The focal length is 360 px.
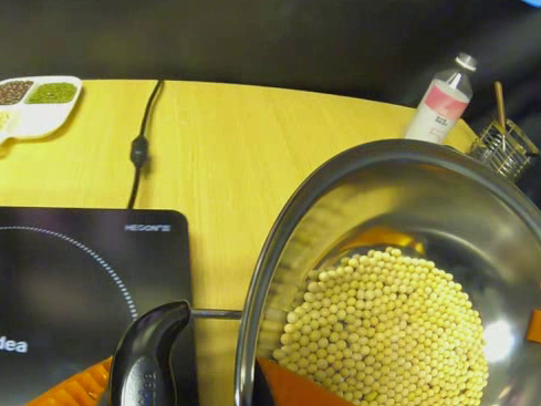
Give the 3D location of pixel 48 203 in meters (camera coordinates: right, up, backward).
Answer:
(-0.211, 0.001, -0.290)

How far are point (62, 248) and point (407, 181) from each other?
0.774 feet

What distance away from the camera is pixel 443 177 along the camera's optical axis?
204 millimetres

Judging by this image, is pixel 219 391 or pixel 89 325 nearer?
pixel 89 325

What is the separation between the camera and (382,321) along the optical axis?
20.1cm

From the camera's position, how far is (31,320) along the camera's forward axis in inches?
6.93

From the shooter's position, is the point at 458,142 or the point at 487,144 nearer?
the point at 487,144

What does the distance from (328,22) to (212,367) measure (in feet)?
1.628

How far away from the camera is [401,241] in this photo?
0.777 feet

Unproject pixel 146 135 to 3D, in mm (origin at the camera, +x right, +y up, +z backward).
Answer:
(-144, 92, -393)

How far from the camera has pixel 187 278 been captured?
0.762 ft

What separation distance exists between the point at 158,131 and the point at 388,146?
304mm

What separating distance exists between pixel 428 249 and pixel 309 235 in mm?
116

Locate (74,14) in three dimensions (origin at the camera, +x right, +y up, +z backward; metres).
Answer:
(-0.242, 0.293, -0.355)

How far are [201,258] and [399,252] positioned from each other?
16.5 centimetres

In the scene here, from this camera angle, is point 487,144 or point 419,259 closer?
point 419,259

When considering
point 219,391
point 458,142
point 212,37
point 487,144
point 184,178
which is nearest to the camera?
point 219,391

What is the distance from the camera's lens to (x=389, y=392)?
172mm

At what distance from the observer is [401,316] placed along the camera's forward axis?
0.207m

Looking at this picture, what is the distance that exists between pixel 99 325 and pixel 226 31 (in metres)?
0.437

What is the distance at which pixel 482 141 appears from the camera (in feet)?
1.651

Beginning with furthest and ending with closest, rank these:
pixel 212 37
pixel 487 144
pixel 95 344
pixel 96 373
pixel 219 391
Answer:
pixel 487 144 > pixel 212 37 > pixel 219 391 > pixel 95 344 > pixel 96 373

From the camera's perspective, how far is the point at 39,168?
31.5 cm
